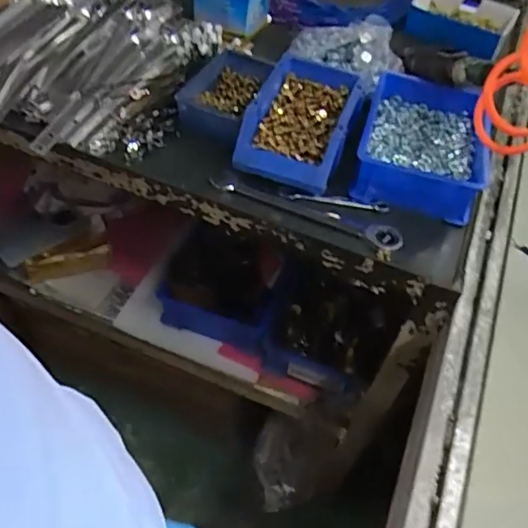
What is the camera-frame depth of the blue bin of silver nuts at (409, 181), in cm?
69.5
